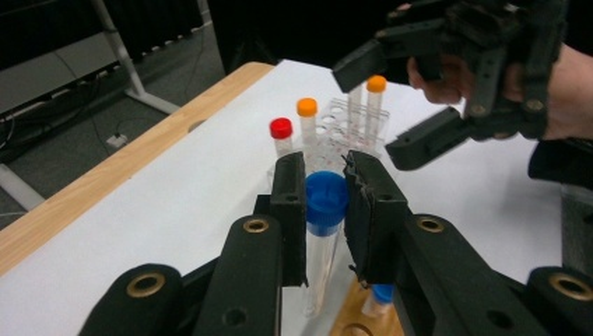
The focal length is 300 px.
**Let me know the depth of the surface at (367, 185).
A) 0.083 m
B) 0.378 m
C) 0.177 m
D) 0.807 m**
A

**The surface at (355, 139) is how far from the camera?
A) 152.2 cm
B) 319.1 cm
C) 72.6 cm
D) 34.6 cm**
D

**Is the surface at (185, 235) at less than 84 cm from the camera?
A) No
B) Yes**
B

